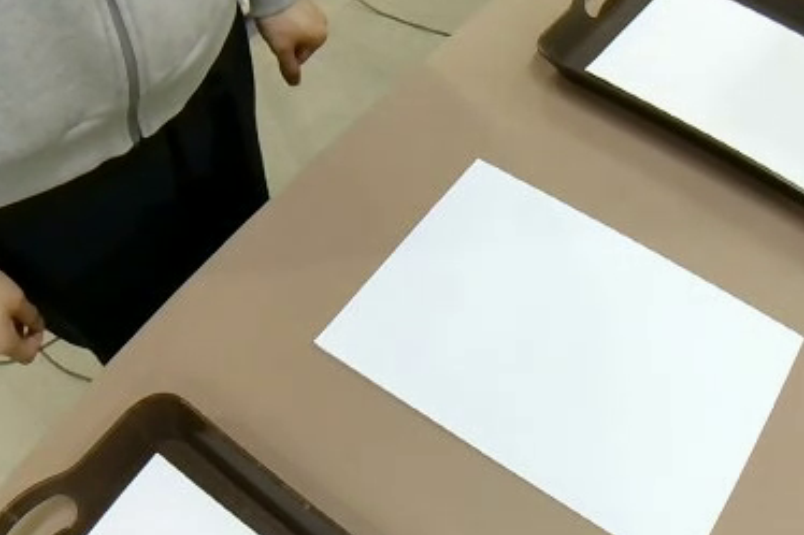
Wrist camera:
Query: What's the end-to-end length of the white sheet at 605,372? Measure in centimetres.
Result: It measures roughly 29.9 centimetres.
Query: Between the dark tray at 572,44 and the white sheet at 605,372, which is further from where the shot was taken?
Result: The dark tray is the more distant one.
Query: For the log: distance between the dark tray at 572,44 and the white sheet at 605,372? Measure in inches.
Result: The distance is about 13.4 inches.
